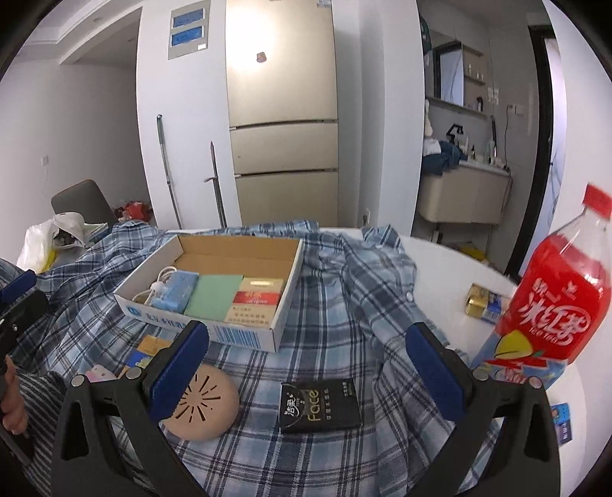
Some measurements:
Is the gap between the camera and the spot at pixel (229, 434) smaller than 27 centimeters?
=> Yes.
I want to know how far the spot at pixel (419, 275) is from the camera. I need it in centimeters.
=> 34.4 centimeters.
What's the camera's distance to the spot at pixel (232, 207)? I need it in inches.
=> 67.4 inches.
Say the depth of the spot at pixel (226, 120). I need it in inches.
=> 54.0 inches.
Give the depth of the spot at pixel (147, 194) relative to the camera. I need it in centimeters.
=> 291.7 centimeters.
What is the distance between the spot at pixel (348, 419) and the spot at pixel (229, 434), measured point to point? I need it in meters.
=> 0.102 meters.
